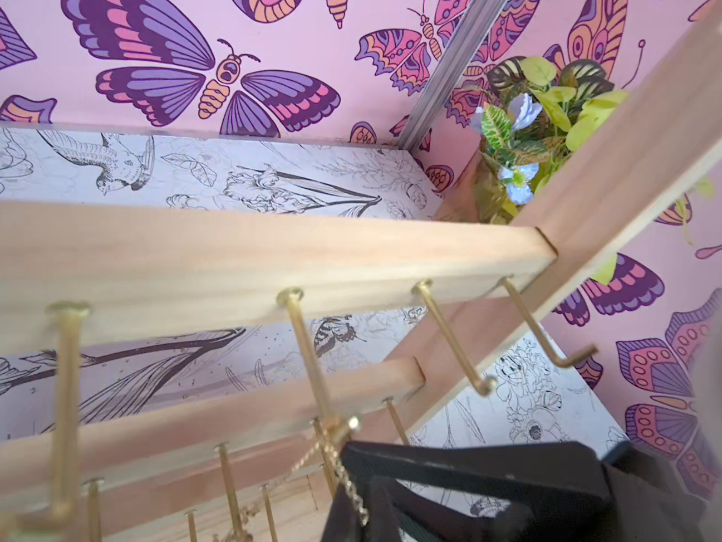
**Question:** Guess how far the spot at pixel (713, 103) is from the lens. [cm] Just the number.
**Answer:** 9.8

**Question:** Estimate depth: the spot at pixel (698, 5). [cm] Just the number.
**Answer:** 44.4

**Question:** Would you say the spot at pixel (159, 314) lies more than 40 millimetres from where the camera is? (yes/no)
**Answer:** yes

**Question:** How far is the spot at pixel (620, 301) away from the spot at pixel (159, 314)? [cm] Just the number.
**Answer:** 62.6

